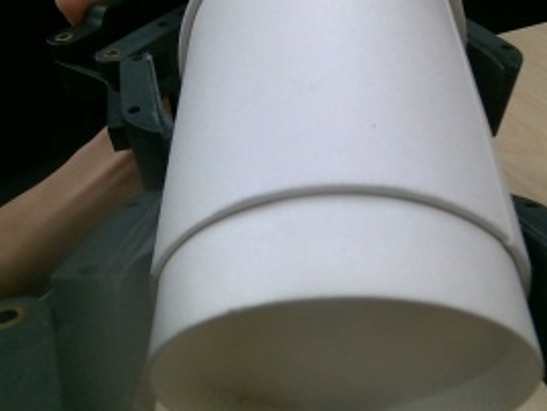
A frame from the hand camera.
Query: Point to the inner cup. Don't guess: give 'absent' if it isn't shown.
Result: (324, 80)
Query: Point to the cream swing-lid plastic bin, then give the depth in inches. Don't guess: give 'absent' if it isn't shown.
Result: absent
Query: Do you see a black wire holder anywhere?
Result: No
